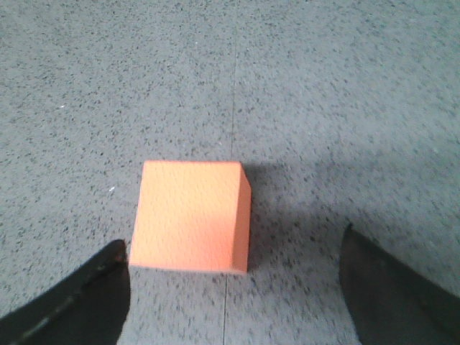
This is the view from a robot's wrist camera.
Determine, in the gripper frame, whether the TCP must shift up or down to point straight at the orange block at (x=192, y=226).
down
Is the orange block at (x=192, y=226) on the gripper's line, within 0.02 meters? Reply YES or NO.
NO
